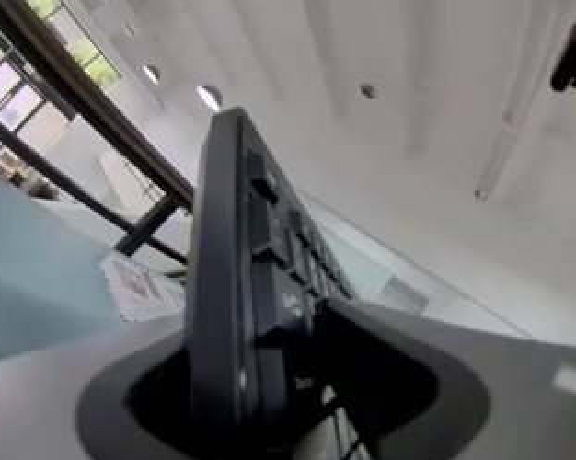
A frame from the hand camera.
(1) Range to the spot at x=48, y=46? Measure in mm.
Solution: 358 millimeters
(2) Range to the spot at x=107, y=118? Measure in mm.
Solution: 541 millimeters
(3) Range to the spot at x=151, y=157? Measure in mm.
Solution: 691 millimeters
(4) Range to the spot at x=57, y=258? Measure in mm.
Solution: 392 millimeters
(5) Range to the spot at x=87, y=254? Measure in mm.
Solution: 486 millimeters
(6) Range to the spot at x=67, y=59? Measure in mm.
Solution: 402 millimeters
